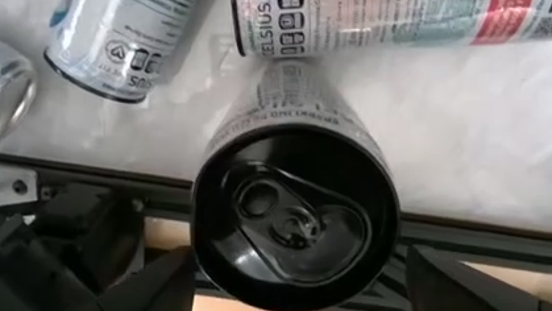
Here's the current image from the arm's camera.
### my fingertips and the black-topped can at x=294, y=216: how far apart? Tell me briefly.
1.2 cm away.

